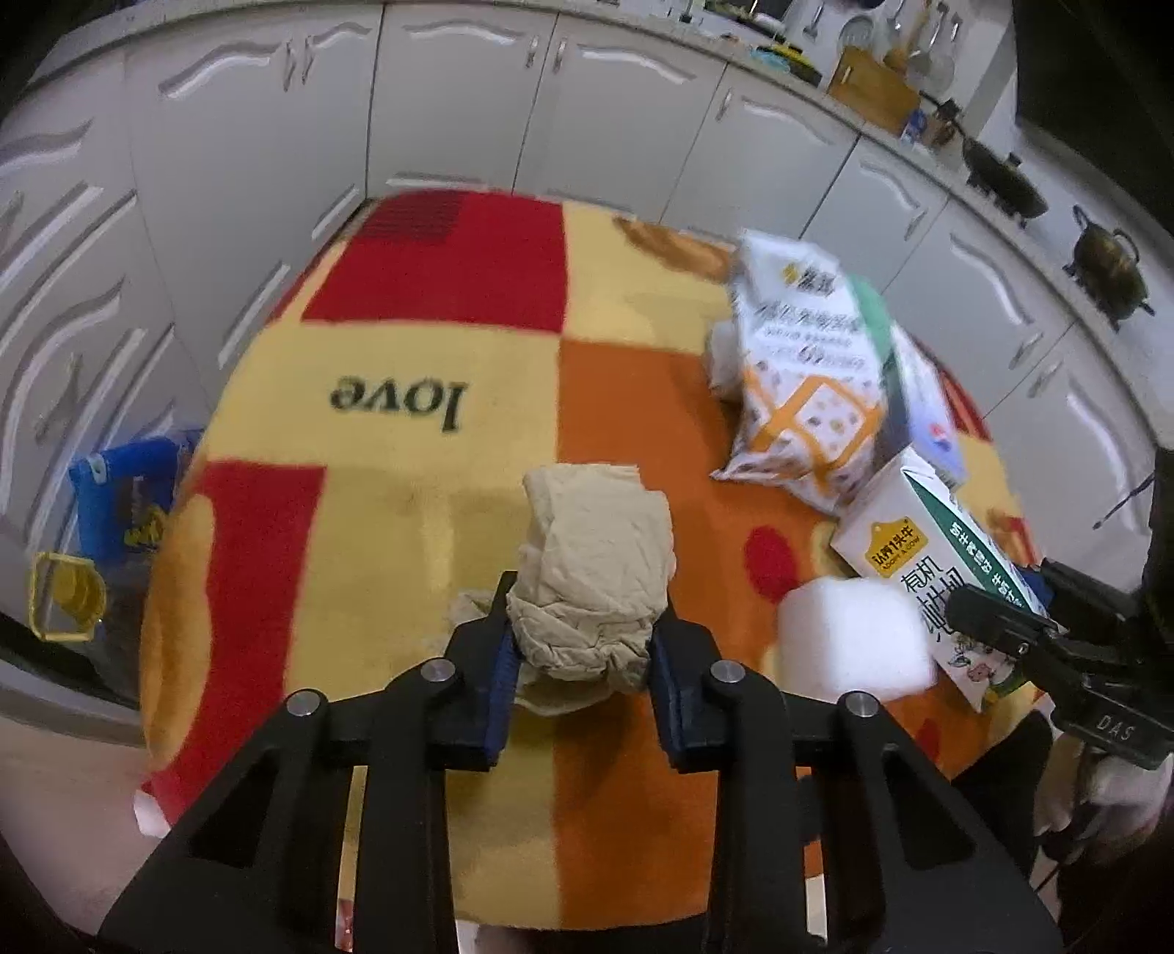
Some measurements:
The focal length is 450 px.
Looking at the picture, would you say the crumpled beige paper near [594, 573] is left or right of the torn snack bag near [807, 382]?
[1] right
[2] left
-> 2
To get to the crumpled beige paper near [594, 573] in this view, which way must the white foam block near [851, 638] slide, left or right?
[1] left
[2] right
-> 1
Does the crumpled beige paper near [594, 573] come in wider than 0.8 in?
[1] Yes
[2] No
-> 1
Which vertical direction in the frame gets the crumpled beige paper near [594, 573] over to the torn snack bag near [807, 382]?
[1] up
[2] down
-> 1
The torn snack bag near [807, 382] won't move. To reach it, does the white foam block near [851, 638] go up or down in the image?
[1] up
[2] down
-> 1
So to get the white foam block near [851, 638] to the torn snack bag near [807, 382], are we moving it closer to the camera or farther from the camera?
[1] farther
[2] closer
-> 1
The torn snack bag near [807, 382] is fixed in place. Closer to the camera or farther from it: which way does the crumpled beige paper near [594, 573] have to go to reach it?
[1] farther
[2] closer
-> 1
